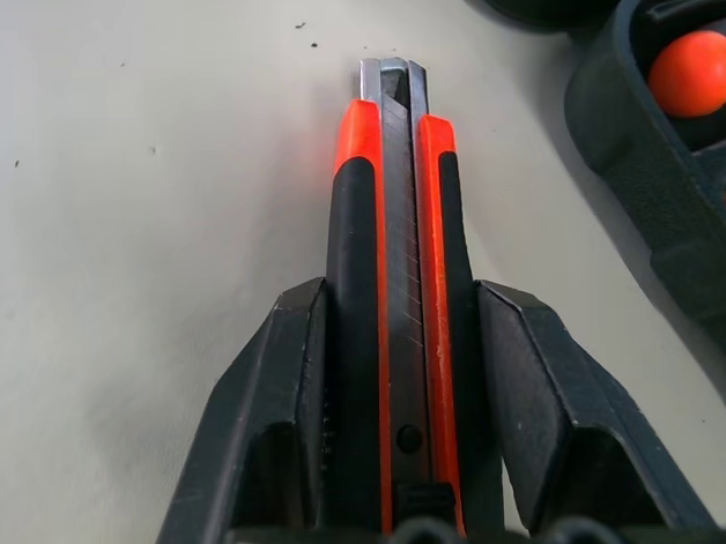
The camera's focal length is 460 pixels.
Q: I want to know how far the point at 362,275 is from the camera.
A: 87 mm
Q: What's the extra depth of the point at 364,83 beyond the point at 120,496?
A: 25 mm
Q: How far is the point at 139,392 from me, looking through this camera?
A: 92 mm
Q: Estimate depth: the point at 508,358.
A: 74 mm
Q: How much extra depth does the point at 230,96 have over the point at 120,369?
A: 24 mm
